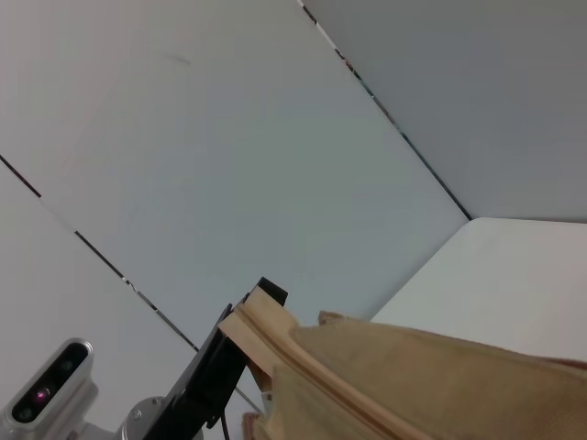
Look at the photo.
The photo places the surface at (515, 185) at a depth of 65.3 centimetres.
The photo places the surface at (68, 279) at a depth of 68.1 centimetres.
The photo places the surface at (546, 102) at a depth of 51.5 centimetres.
